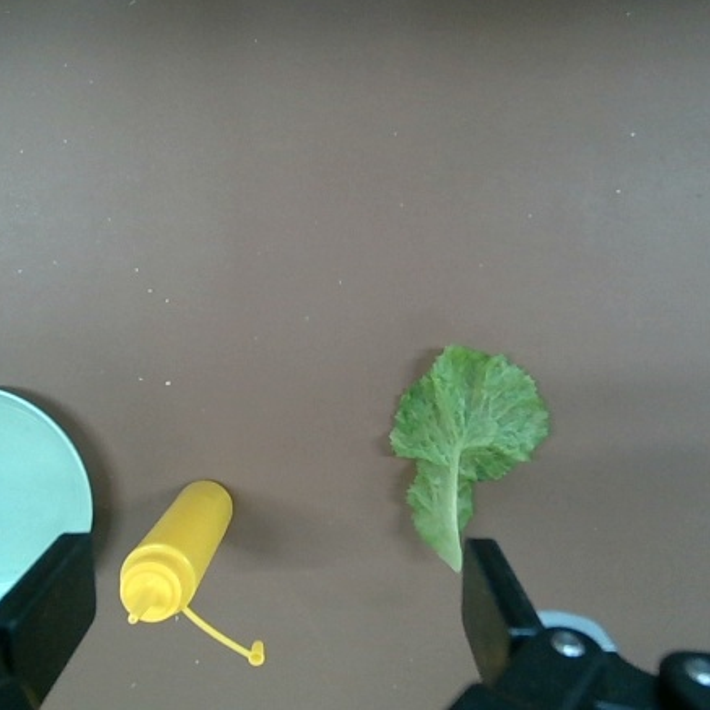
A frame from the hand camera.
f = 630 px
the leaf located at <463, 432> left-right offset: 12 cm right
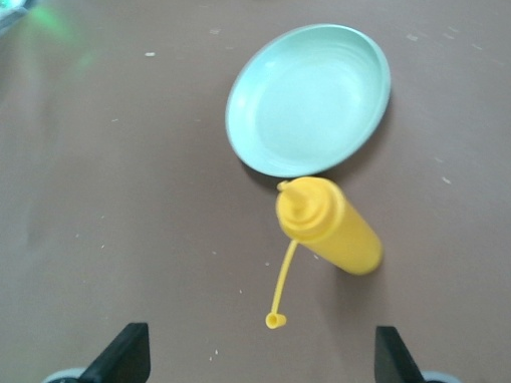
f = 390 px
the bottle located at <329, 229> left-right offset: 4 cm right
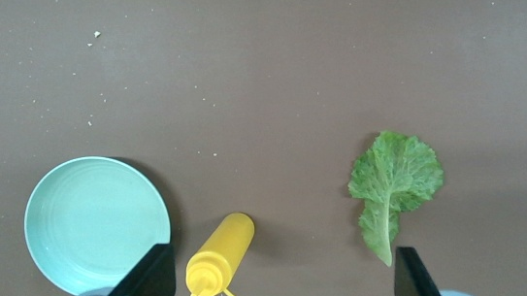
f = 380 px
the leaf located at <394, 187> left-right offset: 12 cm right
